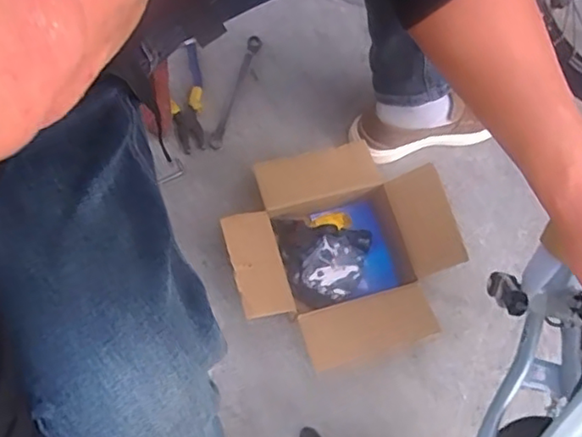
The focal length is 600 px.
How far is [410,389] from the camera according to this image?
863 millimetres

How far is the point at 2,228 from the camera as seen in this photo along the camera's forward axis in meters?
0.39

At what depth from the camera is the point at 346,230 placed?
0.88 m

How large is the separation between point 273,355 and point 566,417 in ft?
1.50

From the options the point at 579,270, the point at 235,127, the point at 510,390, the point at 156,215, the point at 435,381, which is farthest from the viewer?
the point at 235,127

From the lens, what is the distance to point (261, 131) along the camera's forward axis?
3.170 feet

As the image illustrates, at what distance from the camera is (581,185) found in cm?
39.2

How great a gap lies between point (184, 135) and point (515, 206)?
1.756 feet

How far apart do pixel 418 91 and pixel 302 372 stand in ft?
1.39

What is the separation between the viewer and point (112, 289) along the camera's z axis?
35.8 centimetres

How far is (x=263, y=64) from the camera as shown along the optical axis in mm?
1002

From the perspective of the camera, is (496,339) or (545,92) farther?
(496,339)

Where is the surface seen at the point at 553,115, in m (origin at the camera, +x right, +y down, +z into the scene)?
(0.173, -0.068, 0.401)

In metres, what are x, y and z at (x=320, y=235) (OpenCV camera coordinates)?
(0.043, 0.024, 0.867)

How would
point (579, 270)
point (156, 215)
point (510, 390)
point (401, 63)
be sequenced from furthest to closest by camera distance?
1. point (401, 63)
2. point (510, 390)
3. point (156, 215)
4. point (579, 270)

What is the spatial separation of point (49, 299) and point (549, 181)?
32.8cm

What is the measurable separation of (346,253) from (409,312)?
0.402ft

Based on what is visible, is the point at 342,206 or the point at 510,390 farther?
the point at 342,206

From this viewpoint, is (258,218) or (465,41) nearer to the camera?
(465,41)

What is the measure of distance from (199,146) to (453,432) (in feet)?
1.84

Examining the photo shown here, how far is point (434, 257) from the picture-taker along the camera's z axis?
0.82m

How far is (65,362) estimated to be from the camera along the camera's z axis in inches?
13.28

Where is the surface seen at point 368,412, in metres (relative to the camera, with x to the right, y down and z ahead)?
(0.107, 0.271, 0.844)
